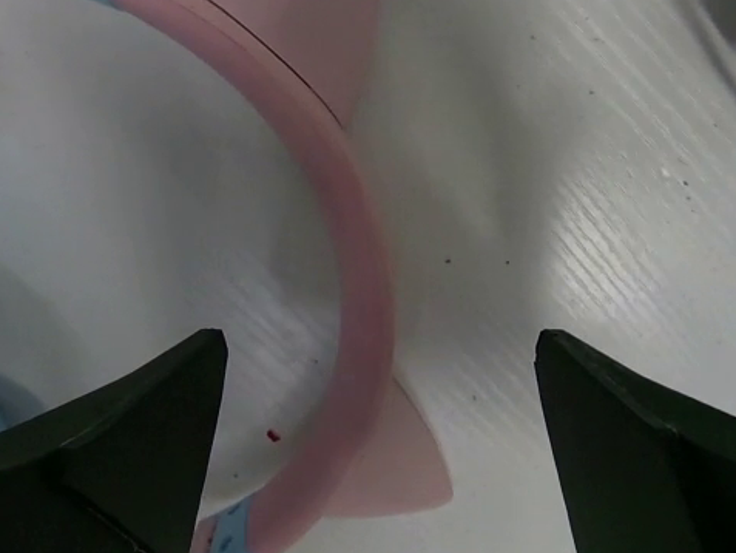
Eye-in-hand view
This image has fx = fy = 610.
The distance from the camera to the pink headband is 0.15 m.
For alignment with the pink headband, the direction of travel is left.
